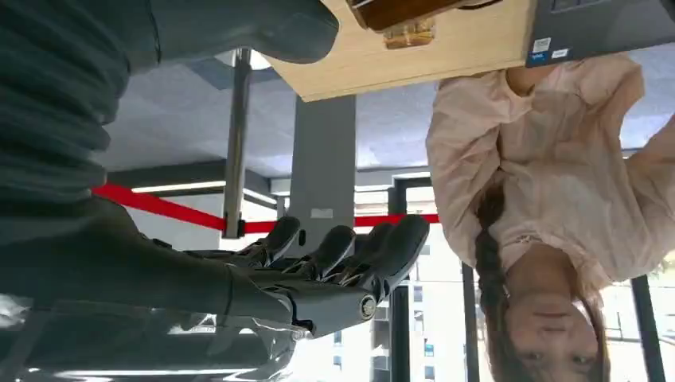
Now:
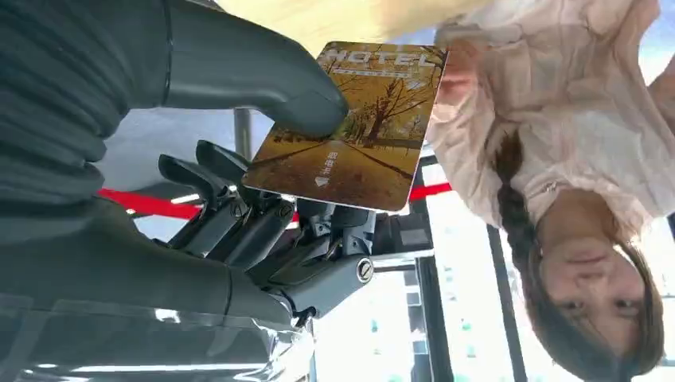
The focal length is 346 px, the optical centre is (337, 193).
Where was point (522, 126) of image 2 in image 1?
[511, 178]
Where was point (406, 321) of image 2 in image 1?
[370, 336]
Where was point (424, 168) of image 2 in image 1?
[409, 189]
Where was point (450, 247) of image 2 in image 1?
[424, 269]
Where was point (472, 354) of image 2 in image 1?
[431, 376]
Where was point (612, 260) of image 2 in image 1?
[573, 317]
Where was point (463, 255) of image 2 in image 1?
[436, 279]
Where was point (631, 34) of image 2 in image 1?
[617, 109]
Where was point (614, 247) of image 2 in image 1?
[575, 303]
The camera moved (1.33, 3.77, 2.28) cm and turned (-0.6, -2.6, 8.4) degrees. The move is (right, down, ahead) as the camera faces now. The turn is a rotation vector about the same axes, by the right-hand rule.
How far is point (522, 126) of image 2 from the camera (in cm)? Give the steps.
In image 1: (511, 178)
Lens distortion: small
Corrected for the turn = (511, 178) rotated by (0.6, 2.6, -8.4) degrees = (527, 147)
Shift in y = 147 − 126 = 21 px
Pixels from centre = 147 − 193 = -46 px
Depth = (focal length × move down − pixels from centre × move ahead) / shift = (346 × 3.77 − (-46) × 2.28) / 21 = (1304.42 − (-104.88)) / 21 = 1409.3 / 21 = 67.1 cm
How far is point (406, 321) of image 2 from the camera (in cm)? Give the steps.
In image 1: (370, 336)
Lens distortion: small
Corrected for the turn = (370, 336) rotated by (0.6, 2.6, -8.4) degrees = (406, 325)
Shift in y = 325 − 321 = 4 px, too small to triangulate
Depth by eye ≈ 287.4 cm
